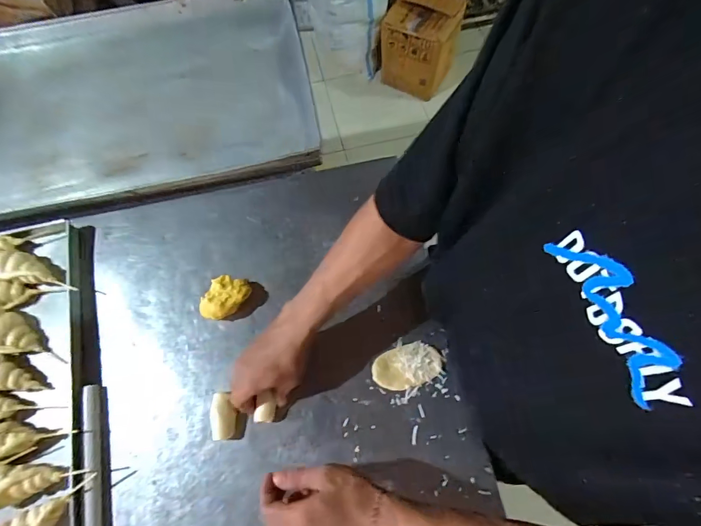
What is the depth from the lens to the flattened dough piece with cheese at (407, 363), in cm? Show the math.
Edge pixels: (372, 378), (441, 356)
True size across the view ~ 10.2 cm
Size in the image = sqrt((441 - 372)**2 + (378 - 356)**2) = 72 px
Focal length ~ 390 px
Distance = focal length * true size / size in the image = 390 * 10.2 / 72 = 55.2 cm
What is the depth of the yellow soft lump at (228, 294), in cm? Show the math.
Edge pixels: (200, 297), (248, 297)
True size across the view ~ 7.0 cm
Size in the image = 248 - 200 = 48 px
Distance = focal length * true size / size in the image = 390 * 7.0 / 48 = 56.9 cm
